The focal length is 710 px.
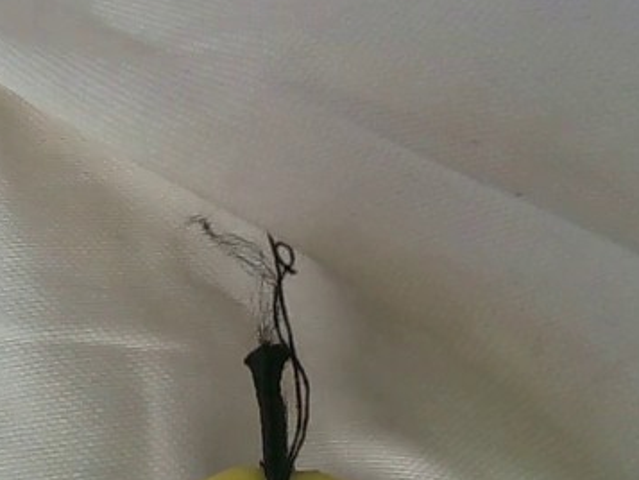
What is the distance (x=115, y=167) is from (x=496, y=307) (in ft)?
0.286

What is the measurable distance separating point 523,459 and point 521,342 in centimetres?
2.2

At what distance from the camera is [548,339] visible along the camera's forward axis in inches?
5.22

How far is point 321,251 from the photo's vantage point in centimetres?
14.2

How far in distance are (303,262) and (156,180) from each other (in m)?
0.039

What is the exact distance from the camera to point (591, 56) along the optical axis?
141 millimetres

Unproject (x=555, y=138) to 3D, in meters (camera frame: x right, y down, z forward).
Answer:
(0.046, -0.020, 0.142)

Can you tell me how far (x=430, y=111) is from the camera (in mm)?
143

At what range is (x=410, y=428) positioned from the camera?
5.26 inches

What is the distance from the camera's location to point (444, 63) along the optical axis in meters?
0.144

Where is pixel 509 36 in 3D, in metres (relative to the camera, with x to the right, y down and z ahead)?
(0.037, -0.040, 0.143)

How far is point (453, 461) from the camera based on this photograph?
0.133m

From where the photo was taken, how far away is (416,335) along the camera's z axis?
13.9 cm

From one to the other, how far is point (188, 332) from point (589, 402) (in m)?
0.080

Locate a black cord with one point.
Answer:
[272, 384]
